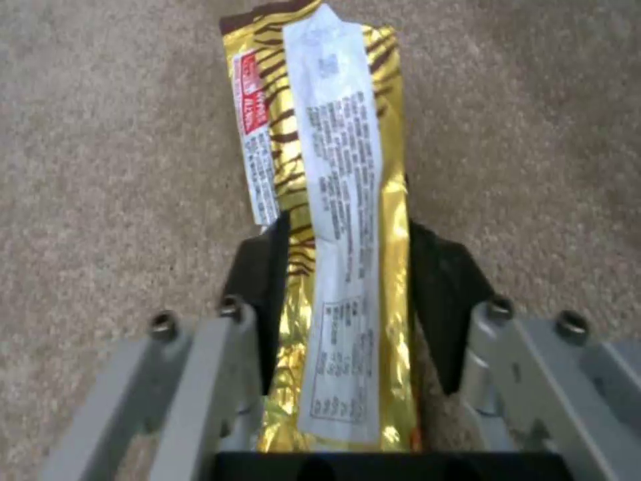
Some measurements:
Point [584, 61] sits 178 mm from the camera.
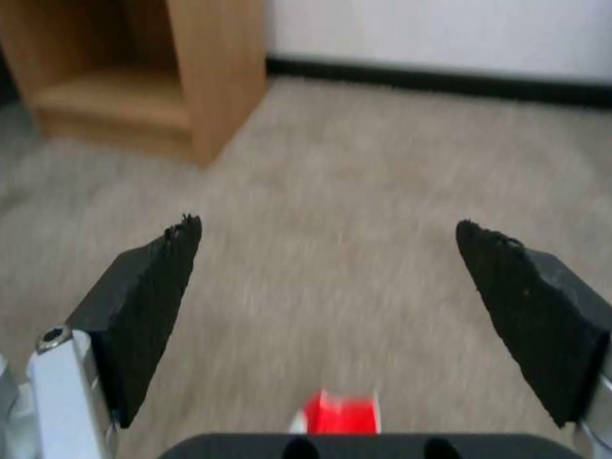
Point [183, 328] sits 367 mm from the camera.
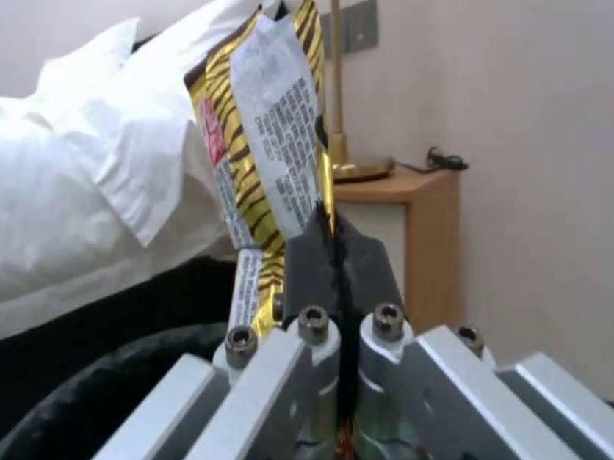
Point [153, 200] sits 597 mm from the camera.
